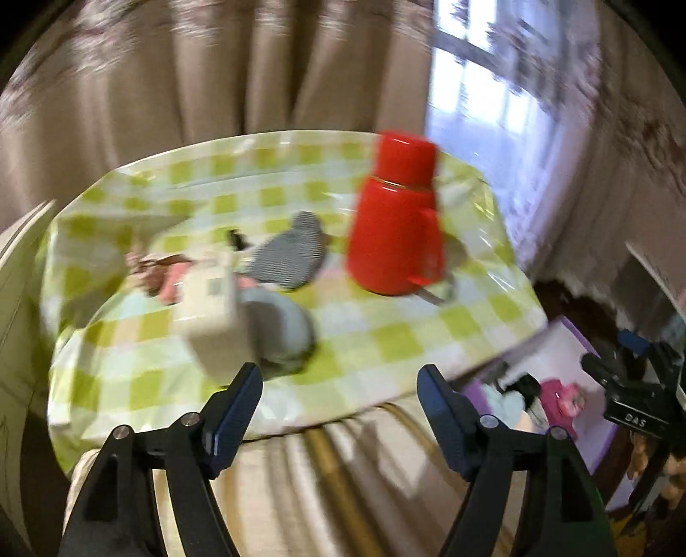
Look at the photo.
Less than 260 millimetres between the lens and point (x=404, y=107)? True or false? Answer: False.
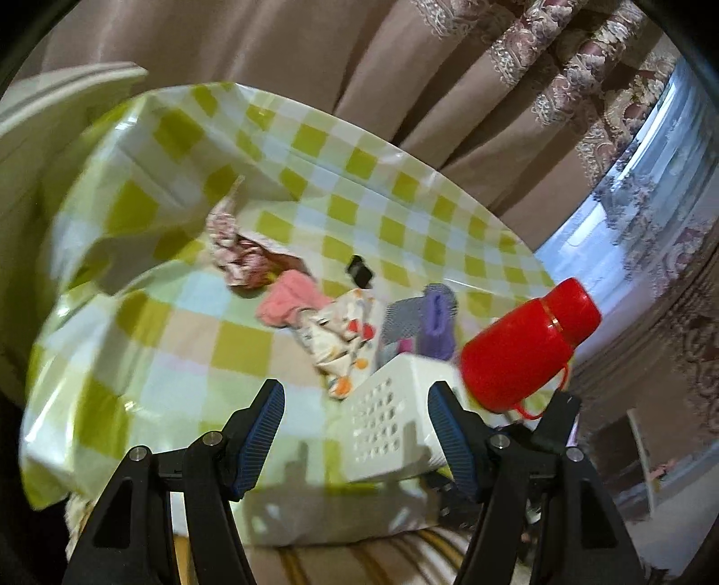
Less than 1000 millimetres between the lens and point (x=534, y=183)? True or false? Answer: True.
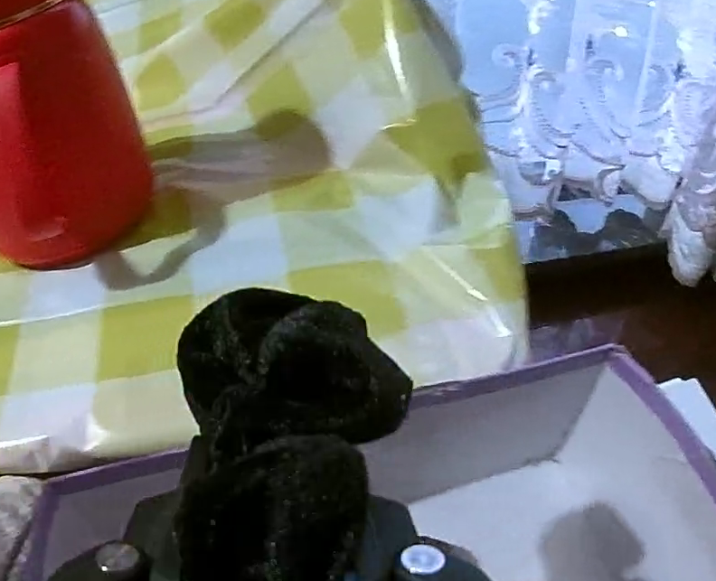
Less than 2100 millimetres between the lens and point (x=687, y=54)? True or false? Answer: True.
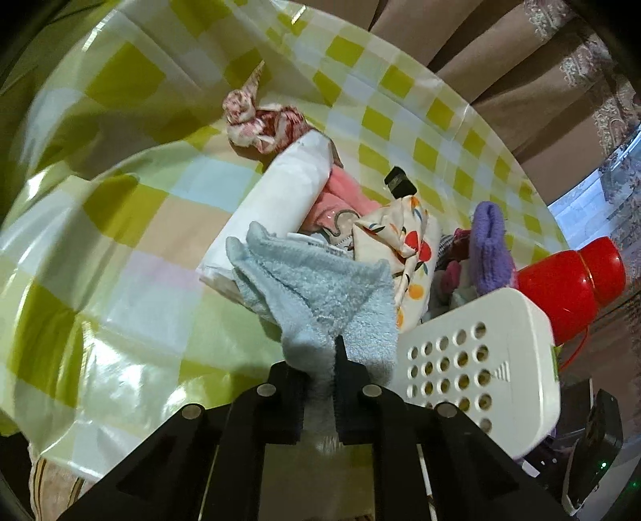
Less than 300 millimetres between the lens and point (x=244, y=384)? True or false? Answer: True.
